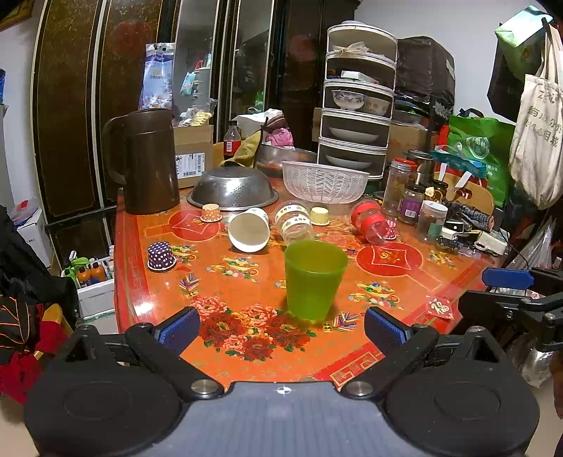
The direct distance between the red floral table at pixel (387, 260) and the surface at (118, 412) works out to 485 mm.
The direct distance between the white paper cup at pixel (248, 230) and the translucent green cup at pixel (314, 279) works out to 200 mm.
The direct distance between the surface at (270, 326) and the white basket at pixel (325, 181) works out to 394 mm.
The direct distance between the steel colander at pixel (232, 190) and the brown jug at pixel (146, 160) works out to 228 mm.
